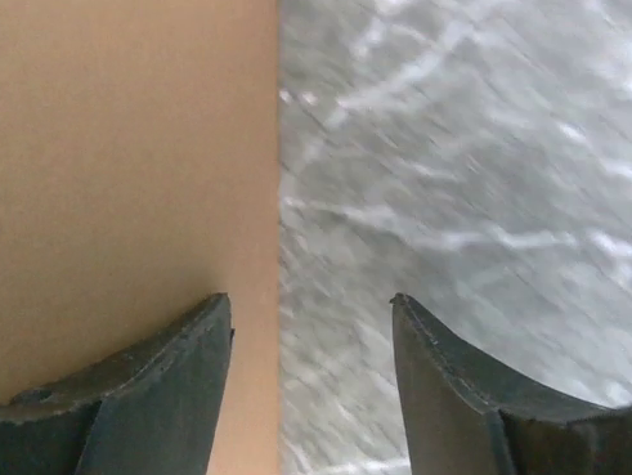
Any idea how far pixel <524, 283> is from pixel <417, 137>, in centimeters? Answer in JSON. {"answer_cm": 4.6}
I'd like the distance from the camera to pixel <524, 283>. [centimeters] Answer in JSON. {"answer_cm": 12.4}
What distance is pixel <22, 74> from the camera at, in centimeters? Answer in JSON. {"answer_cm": 8.0}
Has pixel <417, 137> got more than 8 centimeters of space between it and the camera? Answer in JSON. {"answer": true}
